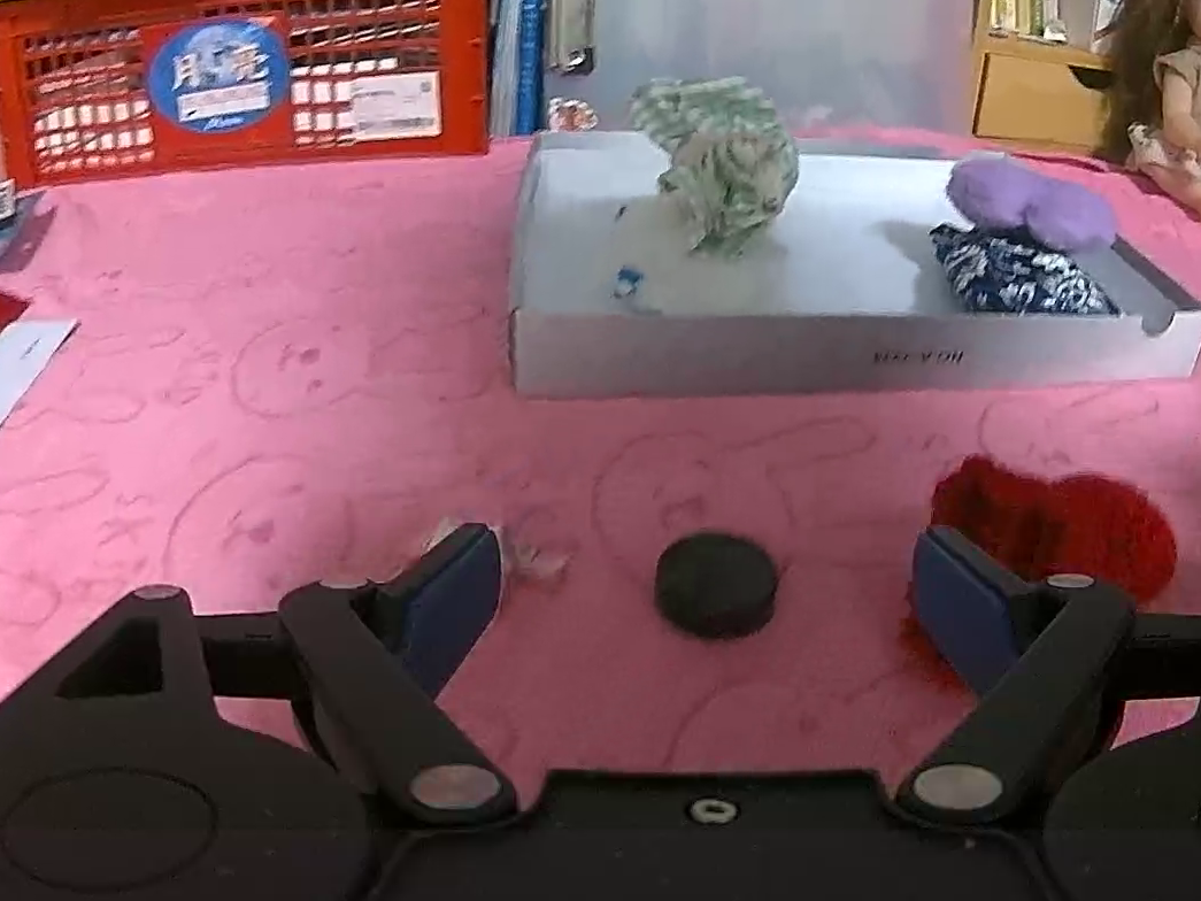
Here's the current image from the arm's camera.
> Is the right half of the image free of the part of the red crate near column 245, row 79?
Yes.
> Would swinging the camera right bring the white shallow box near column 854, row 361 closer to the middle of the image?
Yes.
